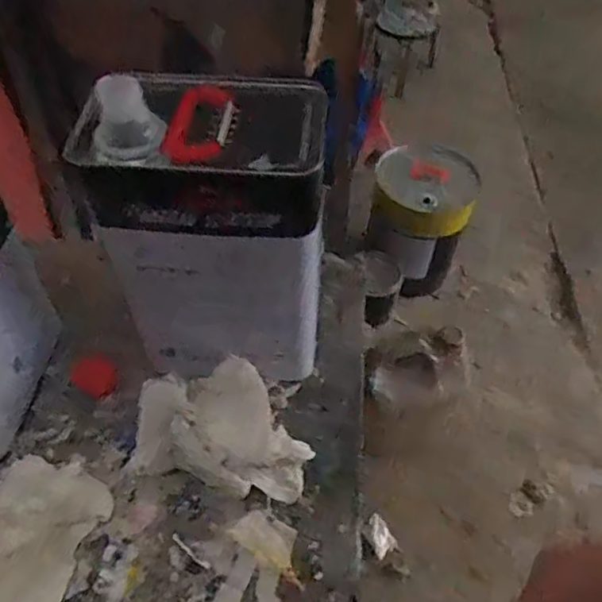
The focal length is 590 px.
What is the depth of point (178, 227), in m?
0.449
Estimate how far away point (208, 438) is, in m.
0.492
